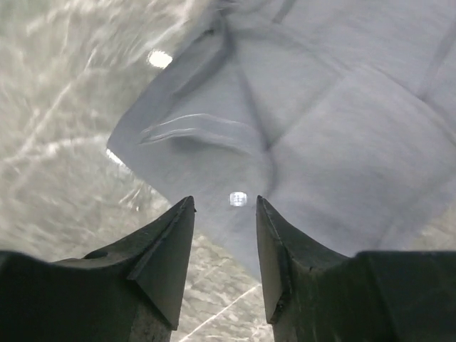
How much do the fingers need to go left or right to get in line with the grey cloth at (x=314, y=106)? 0.078 meters right.
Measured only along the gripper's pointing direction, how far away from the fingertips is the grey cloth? 0.127 meters.
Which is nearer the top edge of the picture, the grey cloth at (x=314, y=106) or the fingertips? The grey cloth at (x=314, y=106).
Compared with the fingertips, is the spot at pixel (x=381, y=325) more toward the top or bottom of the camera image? Bottom.
